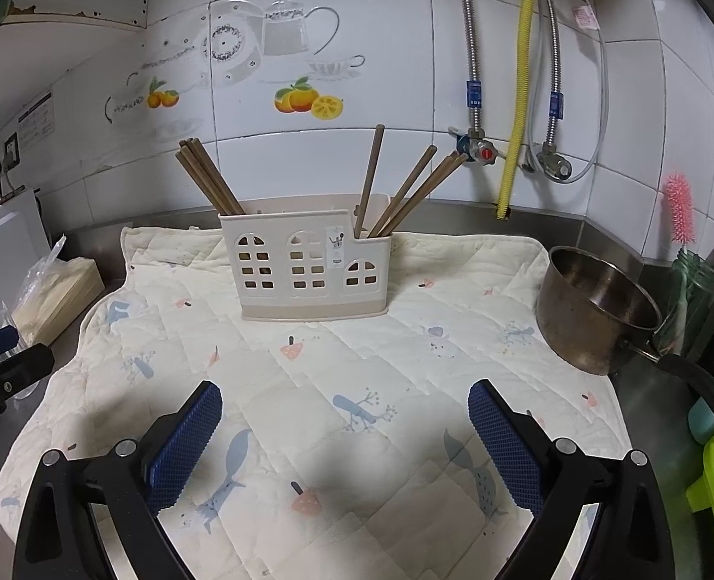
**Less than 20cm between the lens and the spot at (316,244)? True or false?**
false

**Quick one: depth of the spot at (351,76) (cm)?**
36.2cm

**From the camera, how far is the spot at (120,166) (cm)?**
40.6cm

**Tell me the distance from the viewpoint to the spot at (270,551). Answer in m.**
0.152m

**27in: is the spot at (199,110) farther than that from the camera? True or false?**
false

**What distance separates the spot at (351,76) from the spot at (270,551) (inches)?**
21.1in

